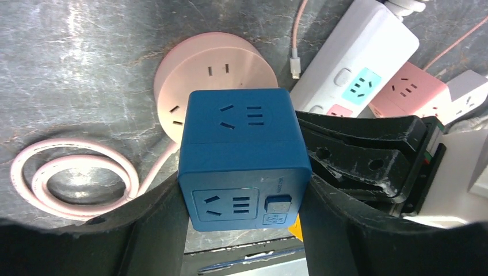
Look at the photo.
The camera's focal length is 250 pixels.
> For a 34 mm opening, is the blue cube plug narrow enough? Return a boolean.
False
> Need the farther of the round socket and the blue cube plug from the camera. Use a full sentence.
Between the round socket and the blue cube plug, the greater distance from the camera belongs to the round socket.
